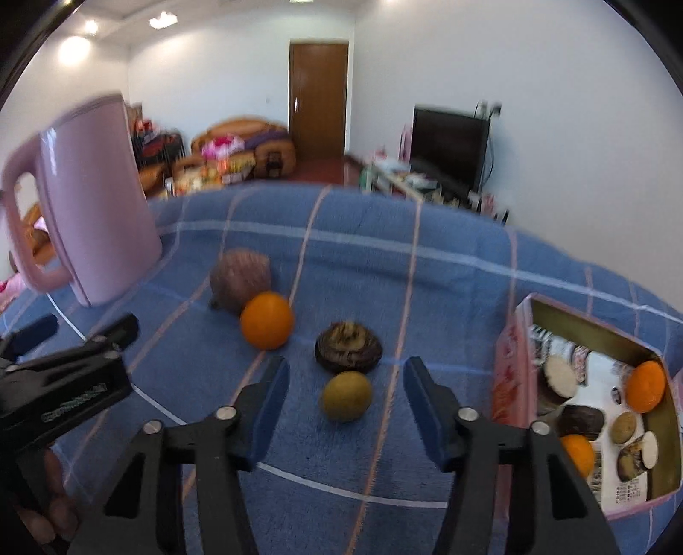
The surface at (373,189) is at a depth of 2128 mm.
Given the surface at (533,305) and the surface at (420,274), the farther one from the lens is the surface at (420,274).
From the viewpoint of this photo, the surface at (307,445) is 126 mm away.
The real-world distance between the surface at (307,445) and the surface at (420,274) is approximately 144 mm.
